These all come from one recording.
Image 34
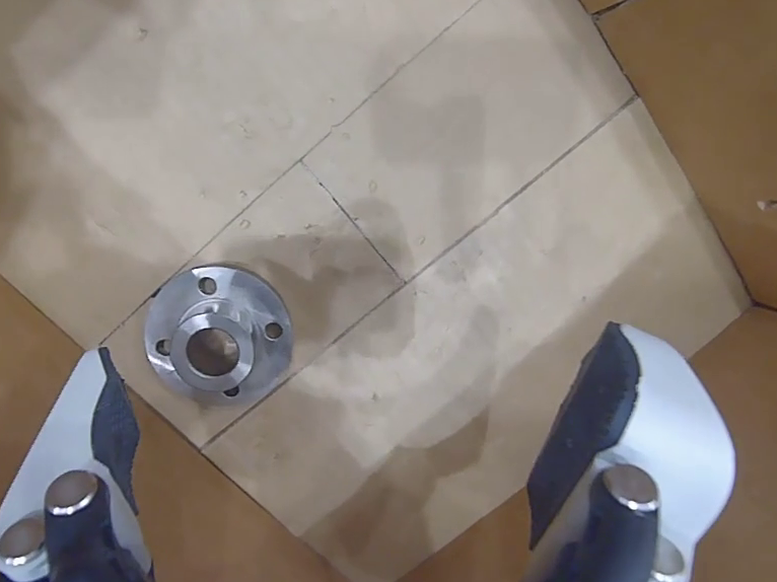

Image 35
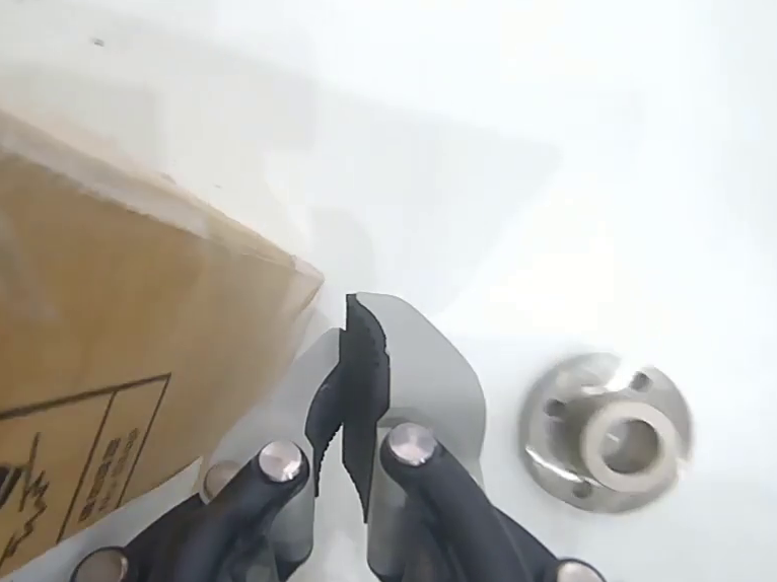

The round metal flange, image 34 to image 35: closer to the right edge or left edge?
Right edge

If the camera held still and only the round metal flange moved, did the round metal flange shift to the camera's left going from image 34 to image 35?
No

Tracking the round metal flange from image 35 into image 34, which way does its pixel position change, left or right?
Left

